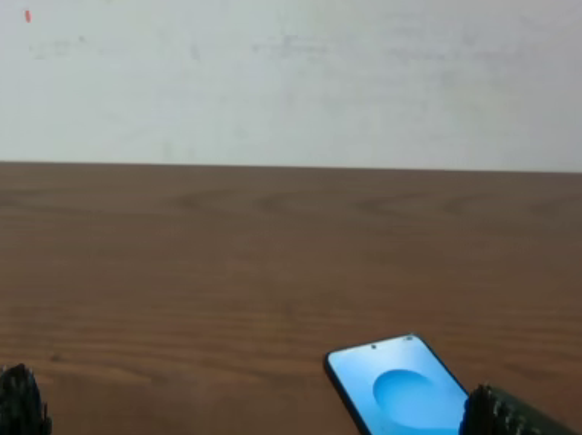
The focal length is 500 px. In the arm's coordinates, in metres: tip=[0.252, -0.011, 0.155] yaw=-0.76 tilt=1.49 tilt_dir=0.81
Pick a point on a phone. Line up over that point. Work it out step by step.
Phone: pixel (410, 429)
Going straight down, the gripper lands: below the picture
Gap right in the picture ~ 0.099 m
Gap up in the picture ~ 0.126 m
Picture right, in the arm's axes = (cos(yaw), sin(yaw)) = (cos(-0.76), sin(-0.76)) = (0.725, -0.689)
Picture up, in the arm's axes = (-sin(yaw), cos(yaw)) = (0.689, 0.725)
Move = gap right * picture right + gap up * picture up = 0.099 * (0.725, -0.689) + 0.126 * (0.689, 0.725) = (0.159, 0.023) m
Goal = tip + move = (0.252, -0.011) + (0.159, 0.023) = (0.411, 0.012) m
Distance to move = sqrt(0.159**2 + 0.023**2) = 0.161 m
Lined up to begin with (within 0.02 m)? 0.161 >= 0.02, so no
